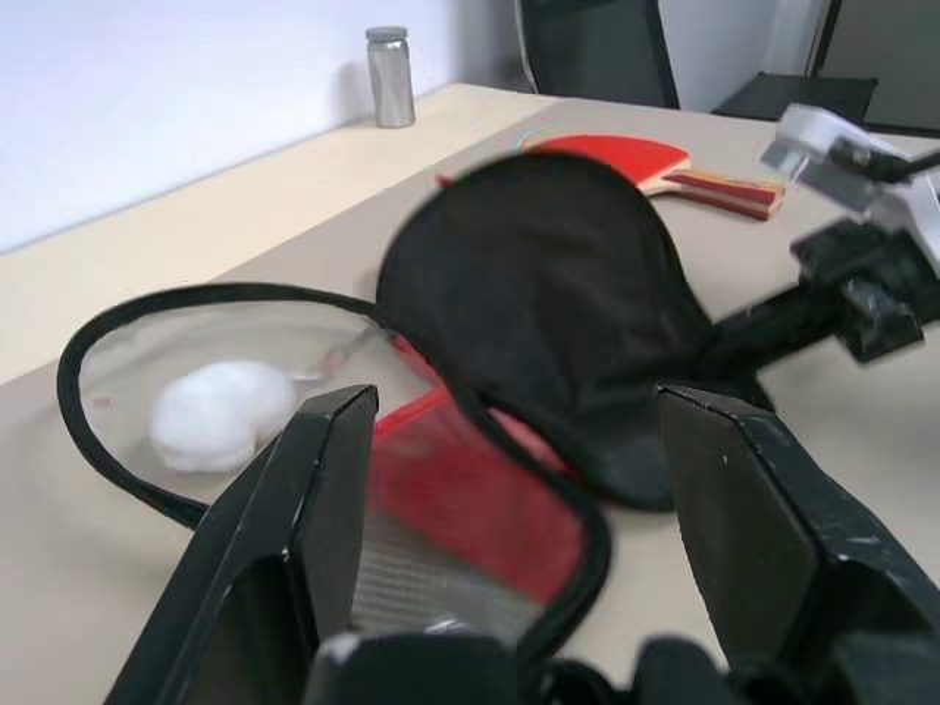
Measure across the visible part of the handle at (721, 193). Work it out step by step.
Actual size ≈ 8.9 cm
Opposite edges: (677, 185), (780, 204)
Size in pixels = √((780 - 677)² + (204 - 185)²) = 105 px
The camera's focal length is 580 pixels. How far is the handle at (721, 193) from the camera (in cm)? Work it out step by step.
Distance = focal length × actual size / size in pixels = 580 × 8.9 / 105 = 49.2 cm
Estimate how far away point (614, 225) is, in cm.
36.0
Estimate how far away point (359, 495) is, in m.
0.087
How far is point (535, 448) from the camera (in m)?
0.266
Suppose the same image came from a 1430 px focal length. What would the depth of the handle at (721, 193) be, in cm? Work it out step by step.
Distance = focal length × actual size / size in pixels = 1430 × 8.9 / 105 = 121.2 cm
